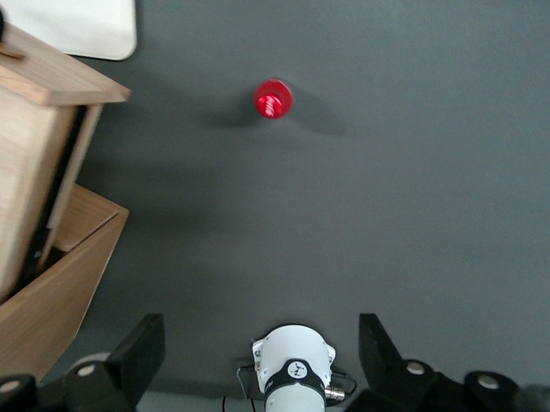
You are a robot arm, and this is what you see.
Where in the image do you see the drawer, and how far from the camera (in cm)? (34, 146), 30.3 cm
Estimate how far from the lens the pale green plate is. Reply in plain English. No pale green plate in view, so I can't say.
